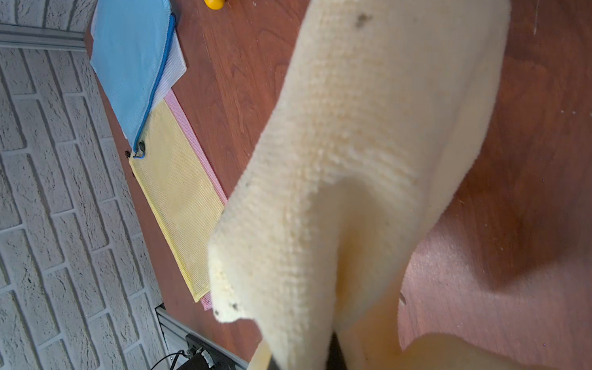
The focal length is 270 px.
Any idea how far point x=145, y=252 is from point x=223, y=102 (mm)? 639 millimetres
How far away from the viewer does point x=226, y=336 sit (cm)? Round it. The depth is 52 centimetres.
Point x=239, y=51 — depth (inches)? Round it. 12 inches, roughly.
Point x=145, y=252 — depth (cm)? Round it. It's roughly 81 centimetres from the lens.
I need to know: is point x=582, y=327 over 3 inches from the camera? yes
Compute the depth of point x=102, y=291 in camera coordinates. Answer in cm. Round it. It's about 74 centimetres away.
